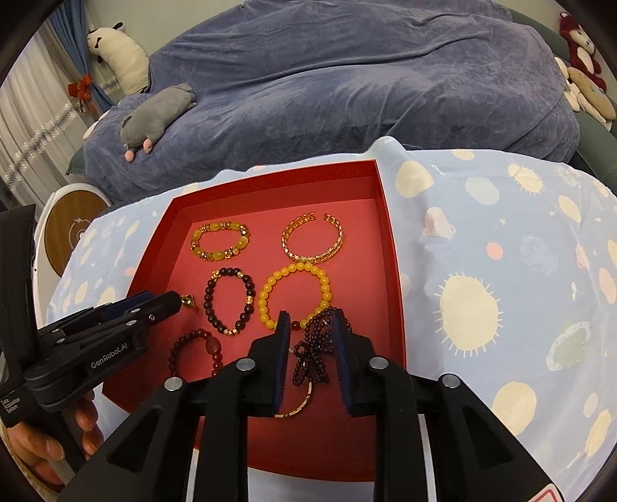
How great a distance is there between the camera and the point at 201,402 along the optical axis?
61 millimetres

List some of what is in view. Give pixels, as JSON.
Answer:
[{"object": "dark purple bead string", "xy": [314, 348]}, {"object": "thin gold bangle", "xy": [300, 407]}]

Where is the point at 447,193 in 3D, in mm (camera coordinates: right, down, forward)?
(150, -72, 222)

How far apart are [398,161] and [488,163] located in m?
0.144

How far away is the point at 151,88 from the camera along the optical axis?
965mm

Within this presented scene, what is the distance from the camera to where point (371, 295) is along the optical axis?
184 mm

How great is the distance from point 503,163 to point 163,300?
42.6cm

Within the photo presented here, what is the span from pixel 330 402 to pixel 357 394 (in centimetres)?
9.6

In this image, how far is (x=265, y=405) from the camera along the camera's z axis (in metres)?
0.062

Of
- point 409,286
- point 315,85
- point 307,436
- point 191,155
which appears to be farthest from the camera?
point 191,155

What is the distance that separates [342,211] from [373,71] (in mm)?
750

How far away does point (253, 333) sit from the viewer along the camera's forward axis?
0.190m

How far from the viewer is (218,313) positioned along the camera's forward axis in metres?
0.208

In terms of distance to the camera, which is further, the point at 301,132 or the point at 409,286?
the point at 301,132

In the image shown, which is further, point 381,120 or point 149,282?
point 381,120

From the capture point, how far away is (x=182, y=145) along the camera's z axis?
2.374 ft

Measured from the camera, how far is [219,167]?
76.4cm

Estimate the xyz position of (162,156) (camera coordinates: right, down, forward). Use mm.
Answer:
(-580, -405, 751)
